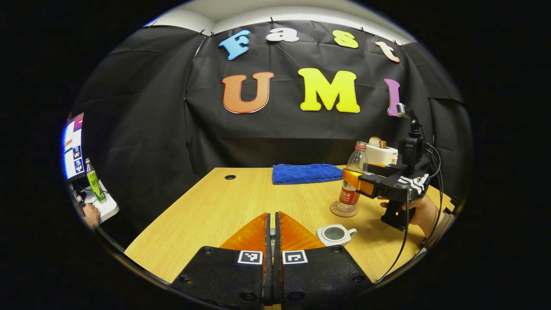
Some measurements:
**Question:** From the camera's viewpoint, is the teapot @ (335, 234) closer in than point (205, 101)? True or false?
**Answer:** true

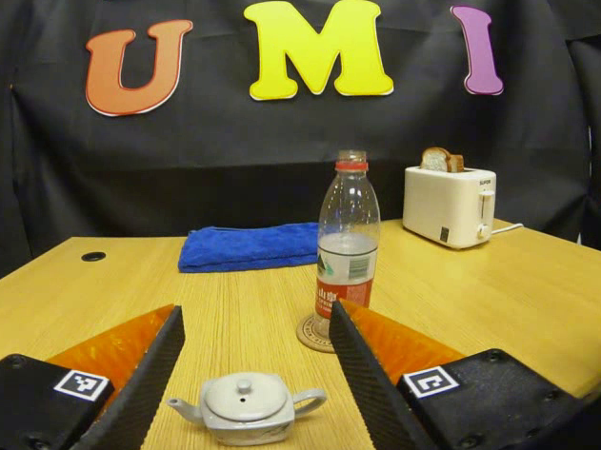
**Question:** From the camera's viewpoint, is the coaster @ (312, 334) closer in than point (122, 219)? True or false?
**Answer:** true

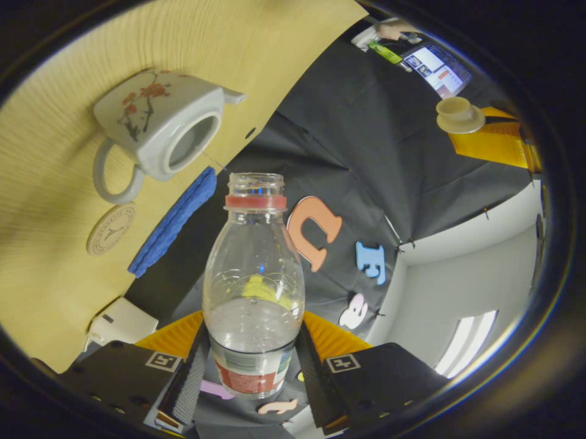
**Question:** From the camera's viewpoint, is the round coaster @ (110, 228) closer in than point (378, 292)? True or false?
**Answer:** true

